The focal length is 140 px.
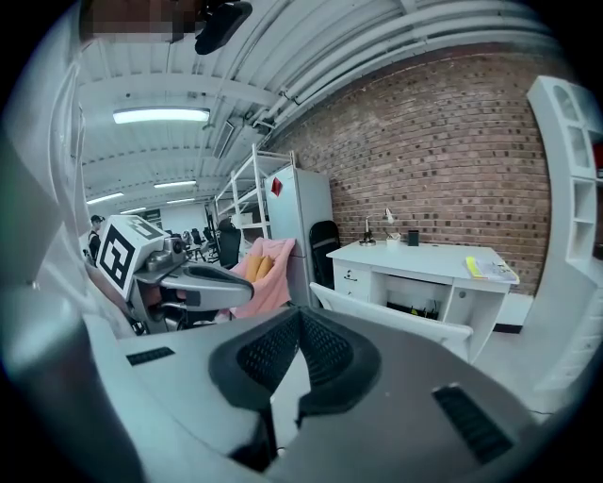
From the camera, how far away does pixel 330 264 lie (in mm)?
1459

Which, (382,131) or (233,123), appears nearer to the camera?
(382,131)

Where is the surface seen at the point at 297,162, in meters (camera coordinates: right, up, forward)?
(-0.069, 1.108, 2.001)

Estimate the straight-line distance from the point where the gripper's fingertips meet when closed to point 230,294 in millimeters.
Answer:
79

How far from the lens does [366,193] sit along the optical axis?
135.3cm

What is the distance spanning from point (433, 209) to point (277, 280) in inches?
57.34

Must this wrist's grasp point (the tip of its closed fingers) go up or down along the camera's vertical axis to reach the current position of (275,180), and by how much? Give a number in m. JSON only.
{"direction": "up", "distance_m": 0.620}

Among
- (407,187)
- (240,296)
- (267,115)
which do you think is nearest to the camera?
(240,296)

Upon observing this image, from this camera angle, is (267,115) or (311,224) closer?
(311,224)

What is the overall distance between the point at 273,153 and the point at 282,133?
0.752 metres

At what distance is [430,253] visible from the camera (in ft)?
2.613

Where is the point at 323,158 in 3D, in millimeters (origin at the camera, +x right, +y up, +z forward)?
(272, 984, 1646)

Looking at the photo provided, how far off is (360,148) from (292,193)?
0.865m

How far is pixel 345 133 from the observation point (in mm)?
1353

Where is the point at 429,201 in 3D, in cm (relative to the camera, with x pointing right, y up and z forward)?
(105.7, 29.3, 93.7)

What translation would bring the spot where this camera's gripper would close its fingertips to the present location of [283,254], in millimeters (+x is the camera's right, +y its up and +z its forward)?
(-163, -106, 1176)

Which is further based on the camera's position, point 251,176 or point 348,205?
point 251,176

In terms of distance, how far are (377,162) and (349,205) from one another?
0.534 metres

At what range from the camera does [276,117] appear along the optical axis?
172.7 centimetres

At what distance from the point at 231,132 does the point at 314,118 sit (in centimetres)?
141.9

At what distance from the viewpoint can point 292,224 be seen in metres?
1.352

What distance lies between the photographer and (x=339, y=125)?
4.499 ft

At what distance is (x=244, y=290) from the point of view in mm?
150

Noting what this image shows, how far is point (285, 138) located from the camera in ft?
6.840

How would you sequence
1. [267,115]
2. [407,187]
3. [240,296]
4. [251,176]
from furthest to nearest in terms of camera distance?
[251,176] > [267,115] > [407,187] > [240,296]

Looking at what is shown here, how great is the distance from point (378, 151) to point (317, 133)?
2.908ft

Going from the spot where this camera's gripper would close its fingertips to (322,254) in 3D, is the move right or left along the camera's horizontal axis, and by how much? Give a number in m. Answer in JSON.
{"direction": "right", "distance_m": 0.215}
